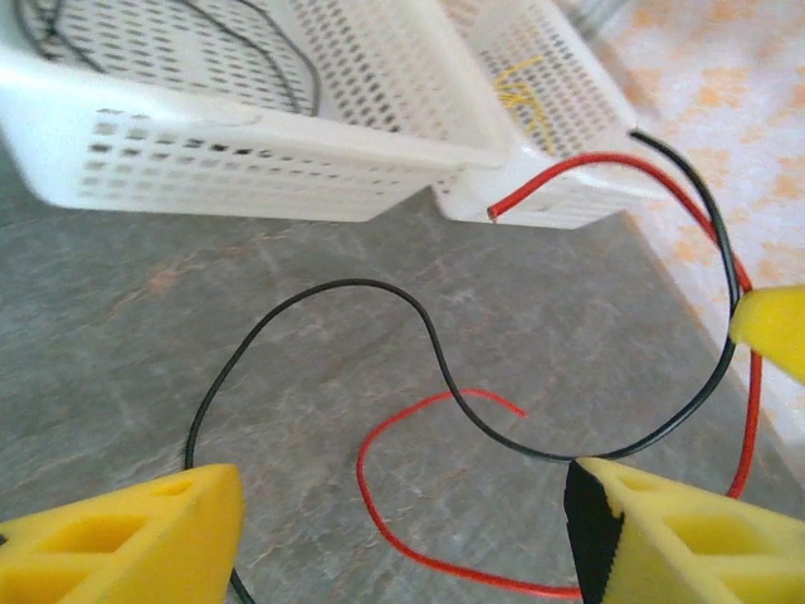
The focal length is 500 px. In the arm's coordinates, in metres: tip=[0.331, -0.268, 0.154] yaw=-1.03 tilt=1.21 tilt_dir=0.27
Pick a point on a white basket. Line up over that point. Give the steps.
White basket: pixel (189, 128)
Where the gripper would land: (197, 590)
Offset right in the picture ≈ -0.060 m
Offset up in the picture ≈ 0.117 m
Picture right, in the arm's axes = (cos(yaw), sin(yaw)) = (cos(-1.03), sin(-1.03)) = (0.515, -0.857)
Picture up, in the arm's axes = (-sin(yaw), cos(yaw)) = (0.857, 0.515)
Move = offset right × picture right + offset up × picture up = -0.060 × (0.515, -0.857) + 0.117 × (0.857, 0.515) = (0.069, 0.112) m
Goal = tip + move = (0.331, -0.268) + (0.069, 0.112) = (0.400, -0.156) m
Length of the move = √(0.069² + 0.112²) = 0.132 m
Lined up before the move (within 0.02 m)? 0.132 ≥ 0.02, so no
